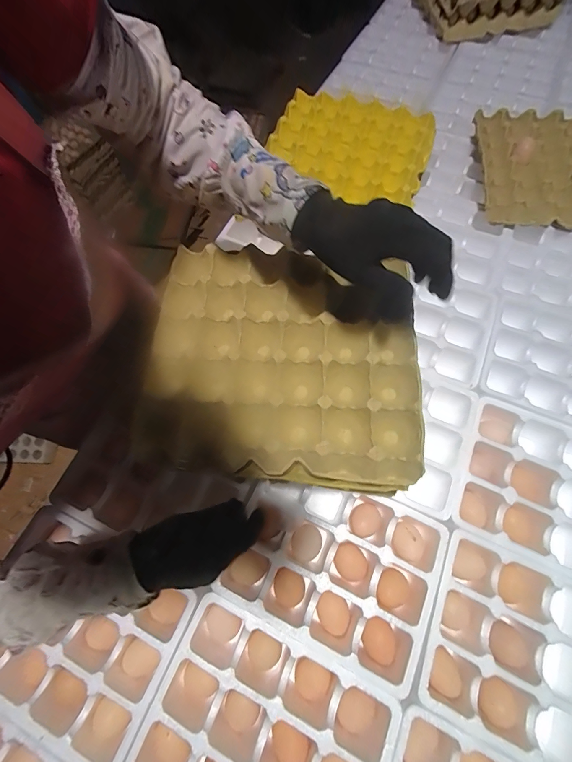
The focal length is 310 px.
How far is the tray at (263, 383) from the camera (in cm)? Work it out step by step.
Edges: (146, 369), (420, 369)
Real size ~ 31.5 cm
Apparent size = 420 - 146 = 274 px
Depth = focal length * real size / apparent size = 310 * 31.5 / 274 = 35.6 cm
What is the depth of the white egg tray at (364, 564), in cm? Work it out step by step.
Edges: (248, 504), (435, 598)
Real size ~ 27.2 cm
Apparent size = sqrt((435 - 248)**2 + (598 - 504)**2) = 209 px
Depth = focal length * real size / apparent size = 310 * 27.2 / 209 = 40.3 cm
